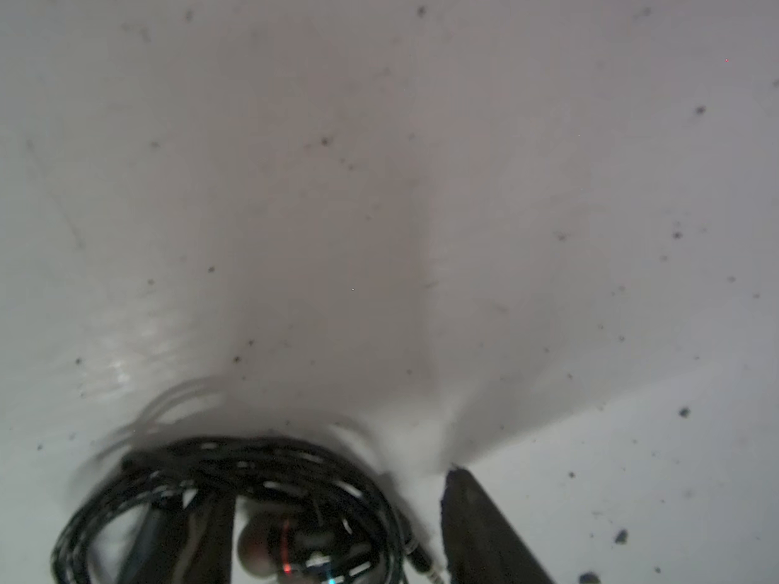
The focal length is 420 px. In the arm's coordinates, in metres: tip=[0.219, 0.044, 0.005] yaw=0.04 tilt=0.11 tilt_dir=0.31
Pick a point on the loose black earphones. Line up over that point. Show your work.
Loose black earphones: pixel (266, 546)
Going straight down, the gripper lands at: (334, 492)
Gap right in the picture ~ -0.015 m
Gap up in the picture ~ -0.008 m
Picture right, in the arm's axes = (cos(yaw), sin(yaw)) = (cos(0.04), sin(0.04)) = (0.999, 0.040)
Picture up, in the arm's axes = (-sin(yaw), cos(yaw)) = (-0.040, 0.999)
Move = gap right * picture right + gap up * picture up = -0.015 * (0.999, 0.040) + (-0.008) * (-0.040, 0.999) = (-0.015, -0.009) m
New position = tip + move = (0.219, 0.044) + (-0.015, -0.009) = (0.204, 0.035) m
Length of the move = sqrt((-0.015)**2 + (-0.009)**2) = 0.017 m
Lined up already (within 0.02 m)? 0.017 < 0.02, so yes
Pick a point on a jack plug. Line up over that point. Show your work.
Jack plug: pixel (426, 566)
Going straight down, the gripper lands at: (334, 492)
Gap right in the picture ~ 0.025 m
Gap up in the picture ~ -0.033 m
Picture right, in the arm's axes = (cos(yaw), sin(yaw)) = (cos(0.04), sin(0.04)) = (0.999, 0.040)
Picture up, in the arm's axes = (-sin(yaw), cos(yaw)) = (-0.040, 0.999)
Move = gap right * picture right + gap up * picture up = 0.025 * (0.999, 0.040) + (-0.033) * (-0.040, 0.999) = (0.026, -0.032) m
New position = tip + move = (0.219, 0.044) + (0.026, -0.032) = (0.245, 0.012) m
Length of the move = sqrt(0.026**2 + (-0.032)**2) = 0.041 m
Lined up already (within 0.02 m)? 0.041 >= 0.02, so no
